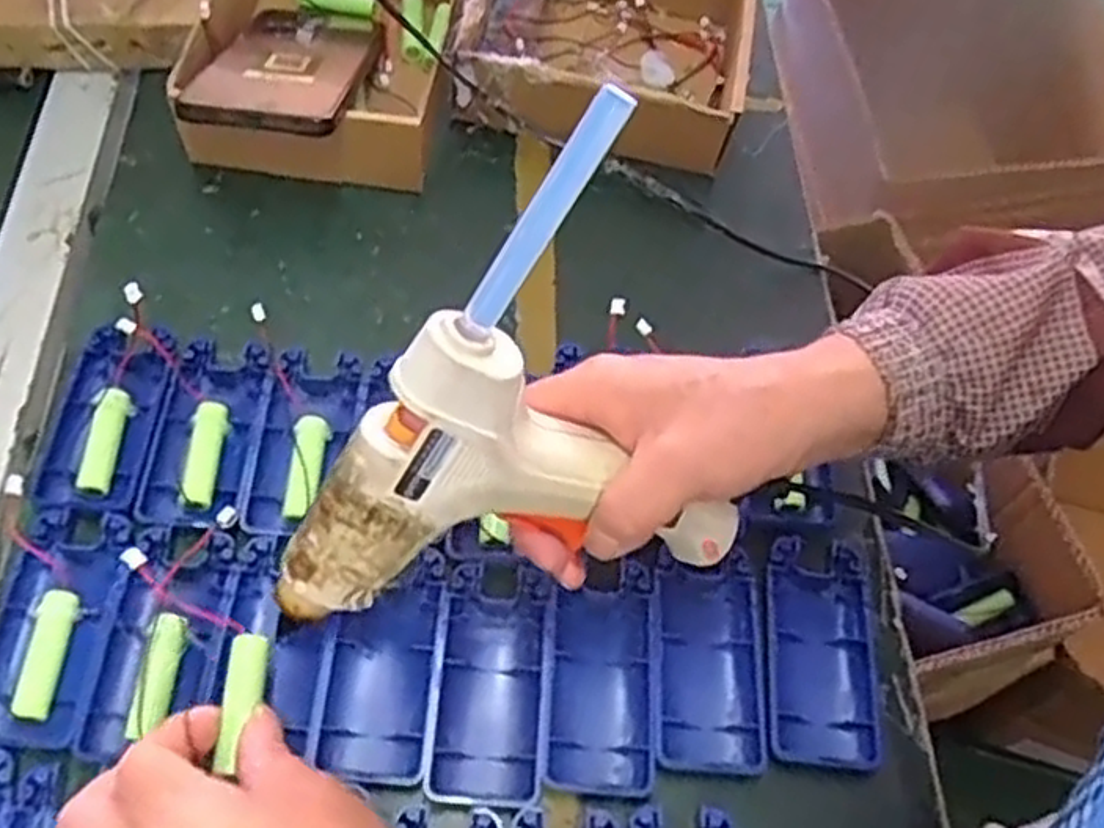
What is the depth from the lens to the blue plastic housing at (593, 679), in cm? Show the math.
Edges: (617, 564), (616, 798)
Real size parallel to the image plane ≈ 9.9 cm
Size in the image = sqrt((617 - 616)^2 + (798 - 564)^2) = 234 px
Focal length ≈ 990 px
Distance from the camera = focal length * real size / size in the image = 990 * 9.9 / 234 = 41.9 cm
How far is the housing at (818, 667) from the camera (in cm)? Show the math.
Edges: (834, 540), (838, 770)
Real size parallel to the image plane ≈ 10.0 cm
Size in the image = sqrt((838 - 834)^2 + (770 - 540)^2) = 230 px
Distance from the camera = focal length * real size / size in the image = 990 * 10.0 / 230 = 43.0 cm
